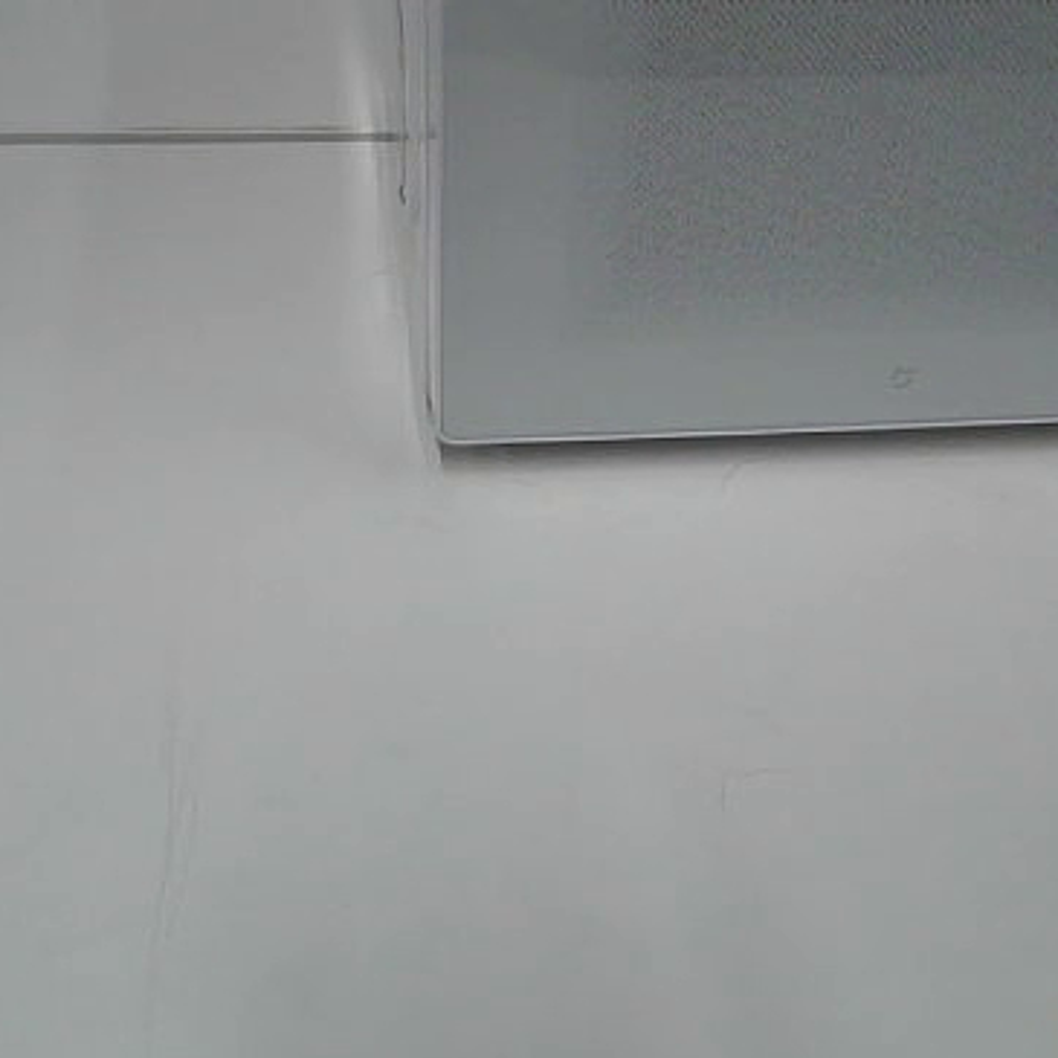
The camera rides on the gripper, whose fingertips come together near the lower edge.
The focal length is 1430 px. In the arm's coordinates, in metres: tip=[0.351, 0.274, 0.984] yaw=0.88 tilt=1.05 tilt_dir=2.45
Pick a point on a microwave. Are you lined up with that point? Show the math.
Microwave: pixel (700, 215)
Going straight down, the gripper lands: below the image
Offset right in the image ≈ 0.061 m
Offset up in the image ≈ 0.351 m
Image right, in the arm's axes = (cos(yaw), sin(yaw)) = (cos(0.88), sin(0.88)) = (0.637, 0.771)
Image up, in the arm's axes = (-sin(yaw), cos(yaw)) = (-0.771, 0.637)
Move = offset right × image right + offset up × image up = 0.061 × (0.637, 0.771) + 0.351 × (-0.771, 0.637) = (-0.232, 0.271) m
New position = tip + move = (0.351, 0.274) + (-0.232, 0.271) = (0.119, 0.545) m
Distance to move = √((-0.232)² + 0.271²) = 0.357 m
Lined up (within 0.02 m)? 0.357 ≥ 0.02, so no
